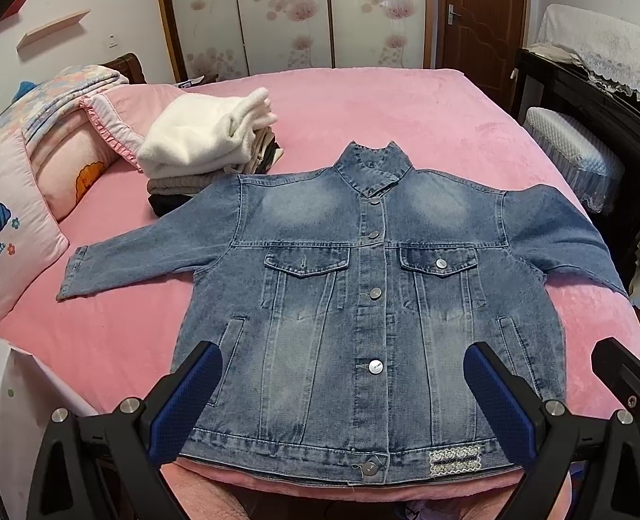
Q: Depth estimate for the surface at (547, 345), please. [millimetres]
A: 290 millimetres
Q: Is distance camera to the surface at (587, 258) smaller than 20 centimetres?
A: no
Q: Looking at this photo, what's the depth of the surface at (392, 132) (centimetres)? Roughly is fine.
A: 73 centimetres
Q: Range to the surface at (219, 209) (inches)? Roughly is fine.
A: 20 inches
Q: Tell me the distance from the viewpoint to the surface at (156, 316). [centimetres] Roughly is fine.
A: 41 centimetres
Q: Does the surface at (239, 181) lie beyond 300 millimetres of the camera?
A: yes
